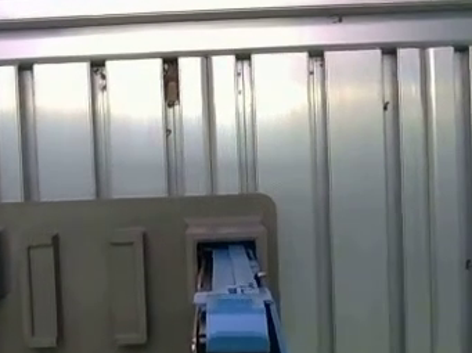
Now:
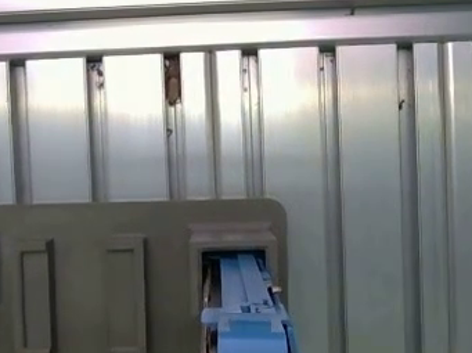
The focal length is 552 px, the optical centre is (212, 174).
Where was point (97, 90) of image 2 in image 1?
[100, 93]
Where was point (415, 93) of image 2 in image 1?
[399, 95]
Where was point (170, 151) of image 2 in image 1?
[169, 150]
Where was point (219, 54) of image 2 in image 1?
[215, 59]
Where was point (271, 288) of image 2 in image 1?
[258, 273]
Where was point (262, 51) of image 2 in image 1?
[255, 56]
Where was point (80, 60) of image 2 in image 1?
[85, 64]
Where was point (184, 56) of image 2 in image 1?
[182, 60]
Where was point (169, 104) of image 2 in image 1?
[168, 106]
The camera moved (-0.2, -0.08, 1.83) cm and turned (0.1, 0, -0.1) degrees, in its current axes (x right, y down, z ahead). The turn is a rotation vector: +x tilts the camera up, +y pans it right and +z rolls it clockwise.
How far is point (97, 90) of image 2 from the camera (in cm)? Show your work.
Same point in image 1: (100, 93)
Lens distortion: small
Without the rotation = (100, 93) rotated by (-0.1, 0, 0.1) degrees = (100, 94)
Parallax in y = 94 - 90 = 4 px, too small to triangulate
Estimated depth ≈ 28.5 cm
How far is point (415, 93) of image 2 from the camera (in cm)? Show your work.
Same point in image 1: (399, 95)
Lens distortion: small
Without the rotation = (399, 95) rotated by (-0.1, 0, 0.1) degrees = (399, 96)
Parallax in x = 399 - 415 = -16 px
Pixels from centre = 399 - 212 = 187 px
Depth = (focal length * move right - pixels from centre * move ahead) / parallax = (552 * (-0.2) - 187 * 1.83) / (-16) = (-110.4 - 342.21) / (-16) = -452.61 / (-16) = 28.3 cm
